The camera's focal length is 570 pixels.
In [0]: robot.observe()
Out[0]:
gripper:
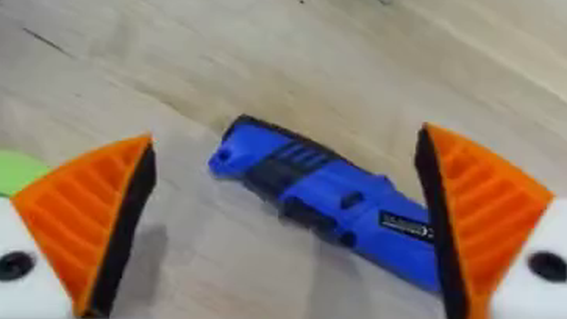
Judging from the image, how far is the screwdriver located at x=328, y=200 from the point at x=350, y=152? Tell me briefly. Somewhere around 6.9 cm.
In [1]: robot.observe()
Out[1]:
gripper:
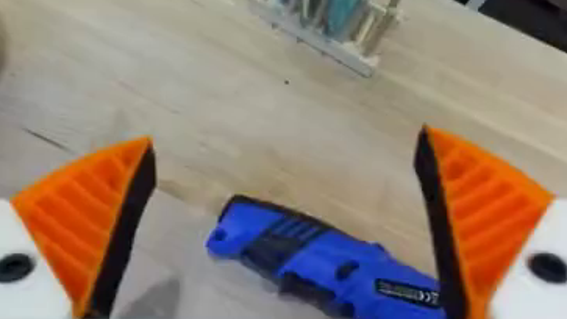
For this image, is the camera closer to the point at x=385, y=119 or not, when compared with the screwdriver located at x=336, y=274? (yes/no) No.
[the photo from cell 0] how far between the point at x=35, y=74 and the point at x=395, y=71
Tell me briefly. It comes to 26.4 cm.
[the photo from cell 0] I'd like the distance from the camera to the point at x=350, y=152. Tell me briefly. Depth: 41.4 cm.
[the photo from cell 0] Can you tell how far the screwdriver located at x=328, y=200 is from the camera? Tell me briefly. Around 35.5 cm.
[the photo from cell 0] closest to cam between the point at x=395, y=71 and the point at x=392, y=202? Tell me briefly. The point at x=392, y=202.
